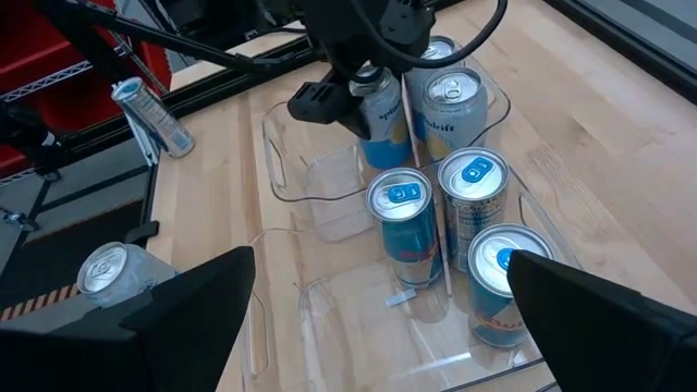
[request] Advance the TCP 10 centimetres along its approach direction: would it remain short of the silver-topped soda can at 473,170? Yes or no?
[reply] yes
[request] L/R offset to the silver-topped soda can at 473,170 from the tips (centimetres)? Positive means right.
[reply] 8.2
